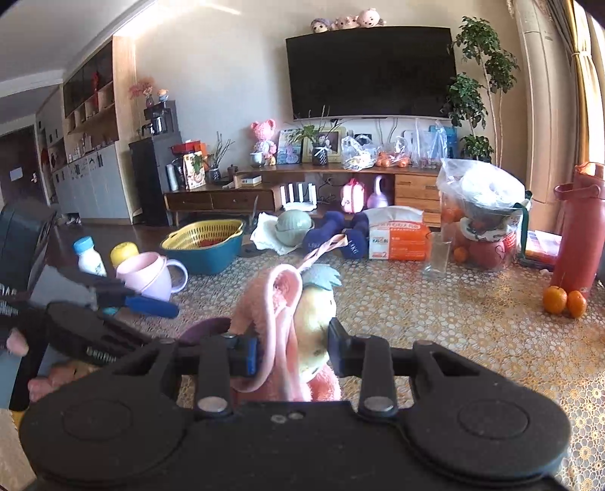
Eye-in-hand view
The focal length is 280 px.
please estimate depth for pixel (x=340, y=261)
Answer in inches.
~23.2 inches
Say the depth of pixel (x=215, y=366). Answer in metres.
~0.075 metres
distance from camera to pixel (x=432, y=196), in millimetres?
~1529 millimetres
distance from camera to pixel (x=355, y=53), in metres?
~1.519 metres
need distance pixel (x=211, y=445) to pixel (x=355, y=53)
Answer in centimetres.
~209.5 centimetres
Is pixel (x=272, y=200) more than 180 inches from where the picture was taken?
no
